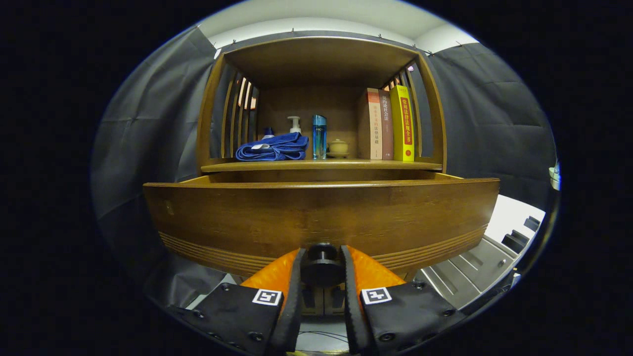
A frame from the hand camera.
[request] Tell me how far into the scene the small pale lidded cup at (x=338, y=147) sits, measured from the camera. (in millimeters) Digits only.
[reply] 570
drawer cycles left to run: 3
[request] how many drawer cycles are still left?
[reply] There are 3 drawer cycles left.
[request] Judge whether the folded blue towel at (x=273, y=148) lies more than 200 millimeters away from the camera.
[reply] yes
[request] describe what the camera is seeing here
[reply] A gripper with orange and black fingers faces a wooden cabinet with an open drawer and a shelf holding some books and small household items.
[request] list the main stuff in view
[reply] Books, a blue cloth, a blue bottle, a pump bottle, a small yellowish pot, a wooden cabinet with a drawer, and the gripper.
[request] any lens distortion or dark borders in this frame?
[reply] Yes, it's a wide fisheye view with black borders around a round image.
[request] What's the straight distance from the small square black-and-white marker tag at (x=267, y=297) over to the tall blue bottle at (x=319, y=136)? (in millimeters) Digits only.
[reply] 591
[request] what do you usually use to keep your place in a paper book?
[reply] a bookmark
